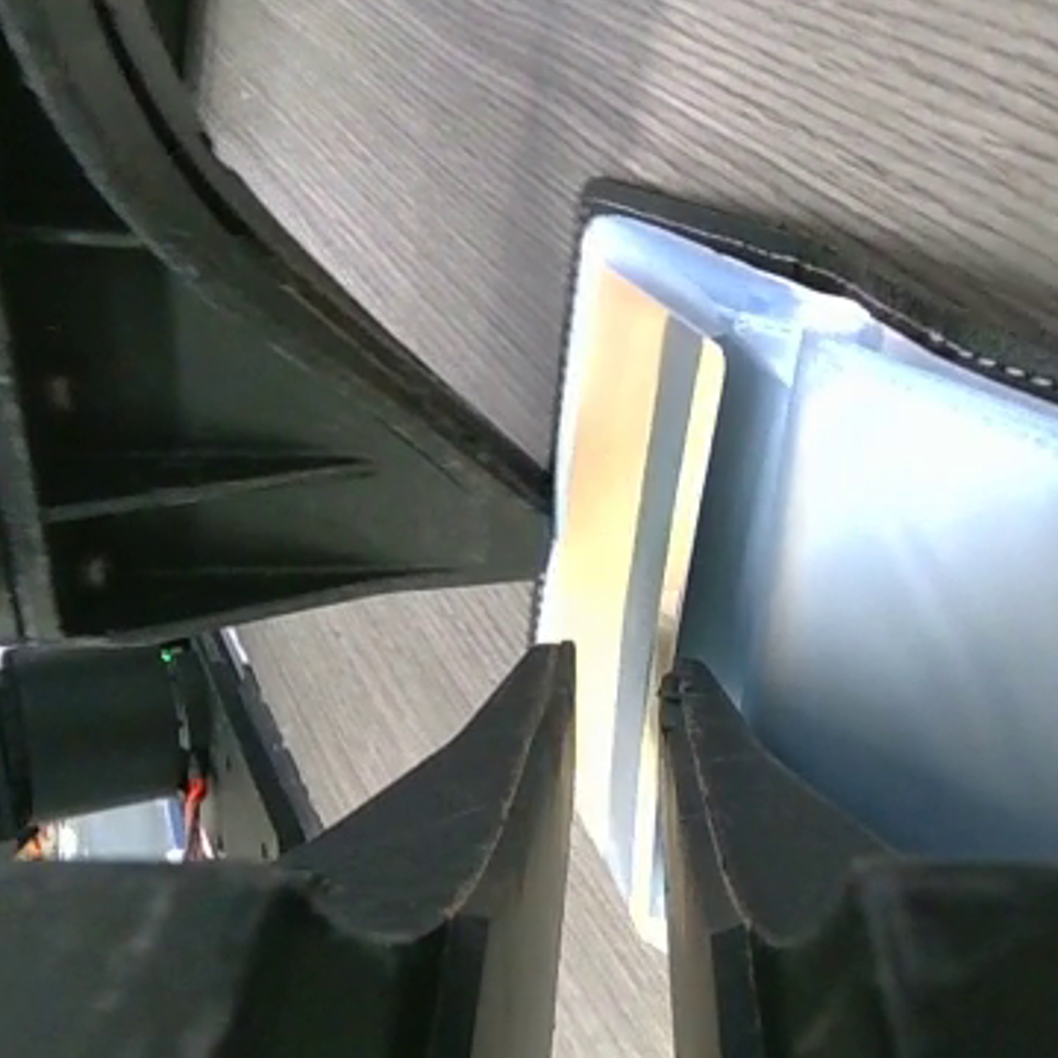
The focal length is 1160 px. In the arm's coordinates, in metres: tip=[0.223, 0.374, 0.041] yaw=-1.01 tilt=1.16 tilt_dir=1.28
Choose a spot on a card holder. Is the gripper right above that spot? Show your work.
Card holder: pixel (1050, 609)
Spot straight below the gripper: (637, 677)
Offset right in the image: about 0.061 m
Offset up in the image: about 0.017 m
Image right, in the arm's axes = (cos(yaw), sin(yaw)) = (cos(-1.01), sin(-1.01)) = (0.532, -0.847)
Image up, in the arm's axes = (-sin(yaw), cos(yaw)) = (0.847, 0.532)
Move = offset right * image right + offset up * image up = 0.061 * (0.532, -0.847) + 0.017 * (0.847, 0.532) = (0.047, -0.043) m
New position = tip + move = (0.223, 0.374) + (0.047, -0.043) = (0.270, 0.331) m
Distance to move = sqrt(0.047^2 + (-0.043)^2) = 0.064 m
Lined up (within 0.02 m)? 0.064 >= 0.02, so no
